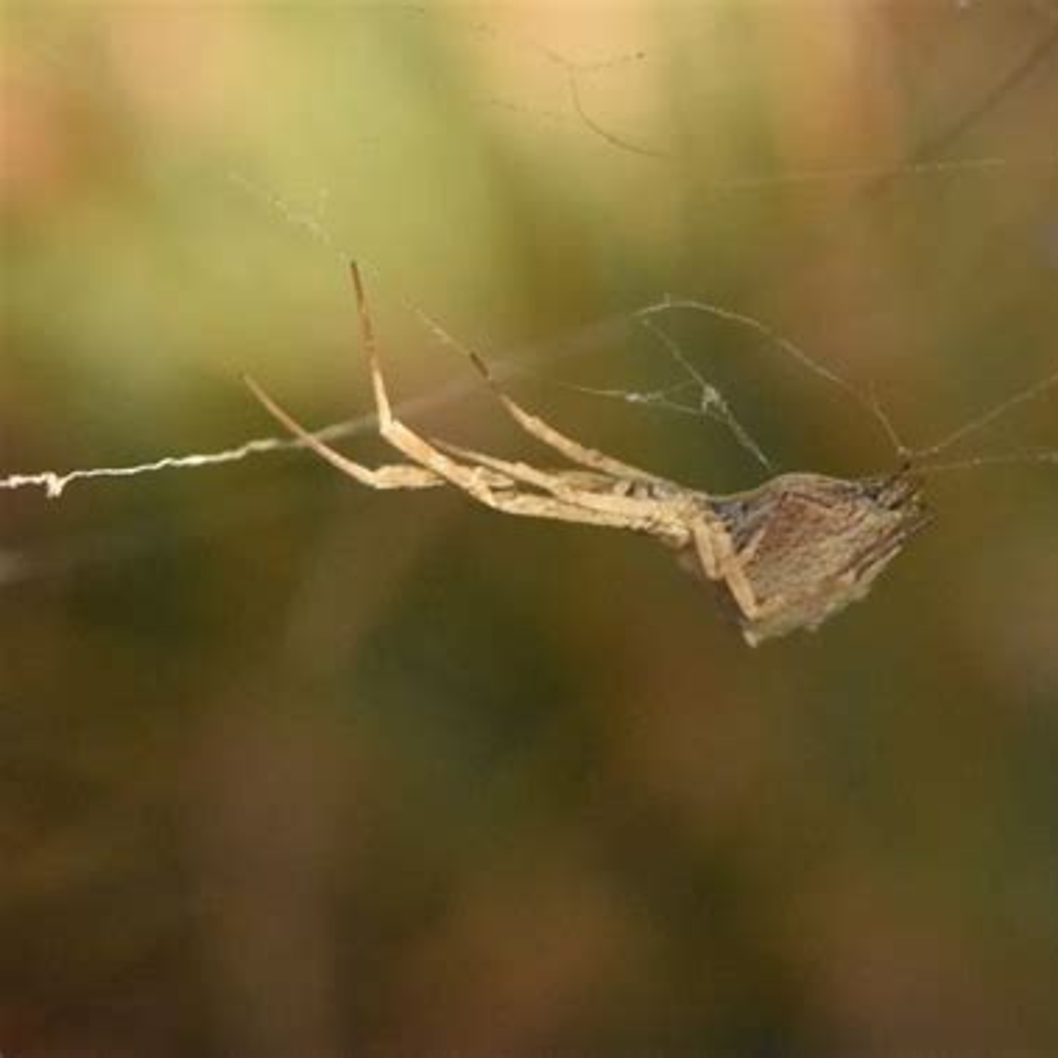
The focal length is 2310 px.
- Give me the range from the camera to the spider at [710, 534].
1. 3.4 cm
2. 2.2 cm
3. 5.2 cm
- 3. 5.2 cm
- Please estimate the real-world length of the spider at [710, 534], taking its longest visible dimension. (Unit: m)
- 0.015 m.
